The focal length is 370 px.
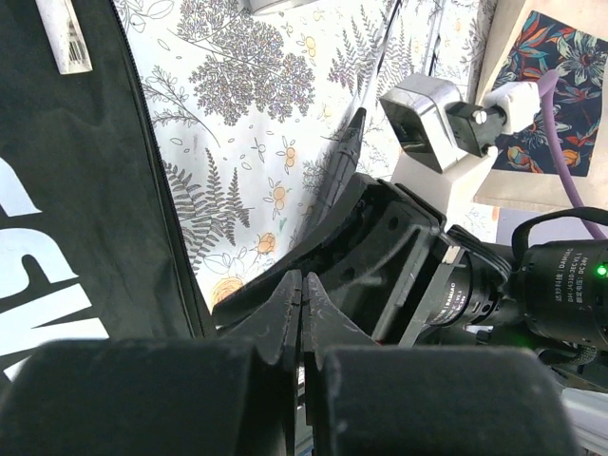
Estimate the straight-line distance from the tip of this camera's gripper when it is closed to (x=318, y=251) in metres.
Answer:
0.061

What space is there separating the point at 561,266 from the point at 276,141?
21.7 cm

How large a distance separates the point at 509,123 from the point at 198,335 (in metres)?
0.233

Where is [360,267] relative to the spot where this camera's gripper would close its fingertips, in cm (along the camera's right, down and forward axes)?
(2.9, -0.2, 3.1)

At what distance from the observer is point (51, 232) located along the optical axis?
0.202m

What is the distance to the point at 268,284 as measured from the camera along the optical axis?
20.6cm

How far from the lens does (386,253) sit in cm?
17.3

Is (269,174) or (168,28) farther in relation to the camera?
(269,174)

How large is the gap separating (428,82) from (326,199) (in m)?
0.170

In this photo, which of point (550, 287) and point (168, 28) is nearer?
point (550, 287)

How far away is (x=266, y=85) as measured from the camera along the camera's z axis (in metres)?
0.292

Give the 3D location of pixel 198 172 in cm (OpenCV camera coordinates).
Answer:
(-7.6, -4.2, 26.2)

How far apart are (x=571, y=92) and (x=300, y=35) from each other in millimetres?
422

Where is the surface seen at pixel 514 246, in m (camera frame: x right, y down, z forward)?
(0.134, 0.010, 0.236)

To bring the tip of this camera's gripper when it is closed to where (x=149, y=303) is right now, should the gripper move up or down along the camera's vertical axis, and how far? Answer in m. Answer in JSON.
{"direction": "down", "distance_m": 0.028}

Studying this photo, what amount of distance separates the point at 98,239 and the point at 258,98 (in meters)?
0.156

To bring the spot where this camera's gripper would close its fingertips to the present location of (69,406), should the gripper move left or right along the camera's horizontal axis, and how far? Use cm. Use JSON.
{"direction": "left", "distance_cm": 1.8}

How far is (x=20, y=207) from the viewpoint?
18.9 cm

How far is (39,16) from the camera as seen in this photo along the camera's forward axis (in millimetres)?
181

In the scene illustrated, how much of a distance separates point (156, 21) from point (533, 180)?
0.522 metres

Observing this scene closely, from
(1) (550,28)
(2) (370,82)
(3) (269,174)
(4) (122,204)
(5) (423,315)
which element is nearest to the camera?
(5) (423,315)

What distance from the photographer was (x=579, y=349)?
225mm

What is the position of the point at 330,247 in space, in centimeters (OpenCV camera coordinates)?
(1.4, 0.9, 20.9)

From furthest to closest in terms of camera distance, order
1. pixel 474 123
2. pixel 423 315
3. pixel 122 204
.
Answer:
1. pixel 122 204
2. pixel 423 315
3. pixel 474 123

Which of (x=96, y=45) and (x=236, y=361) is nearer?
(x=236, y=361)

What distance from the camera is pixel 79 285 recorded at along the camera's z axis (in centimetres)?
21.4

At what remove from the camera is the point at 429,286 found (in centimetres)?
18.2
